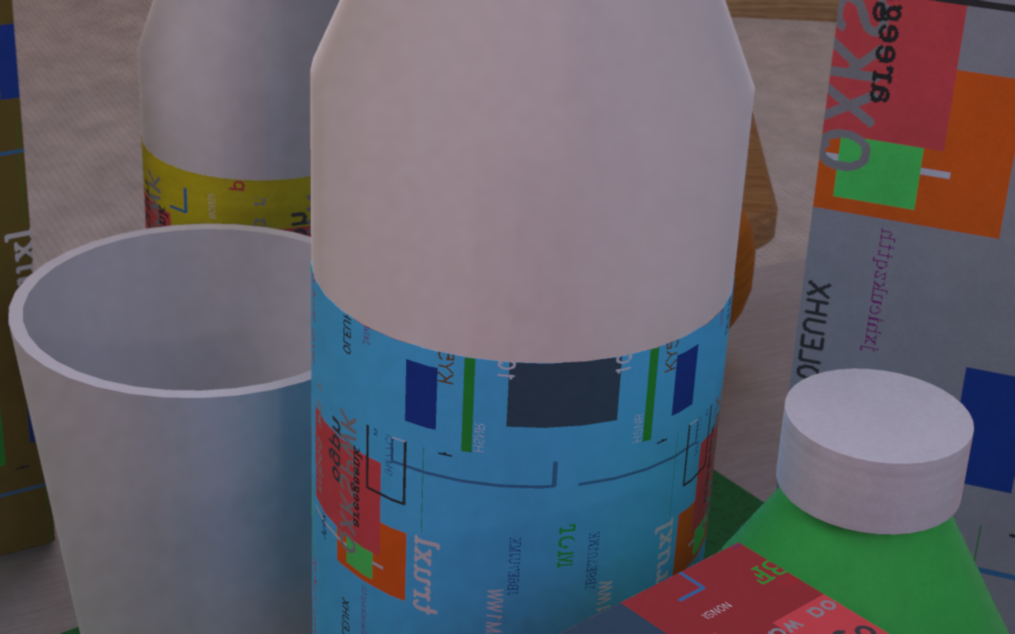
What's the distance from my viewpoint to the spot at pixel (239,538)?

16.0 inches.

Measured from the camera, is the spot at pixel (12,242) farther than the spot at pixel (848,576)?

Yes.

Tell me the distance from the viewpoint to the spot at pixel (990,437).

16.2 inches.

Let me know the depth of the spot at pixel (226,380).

18.4 inches.

